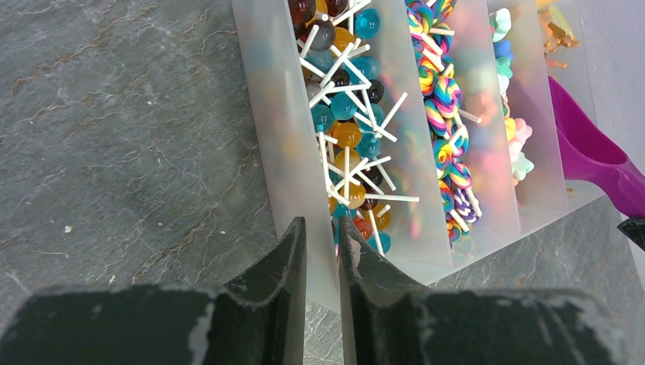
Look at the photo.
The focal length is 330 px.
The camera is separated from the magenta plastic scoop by 9.8 inches.
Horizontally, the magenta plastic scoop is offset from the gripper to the right.
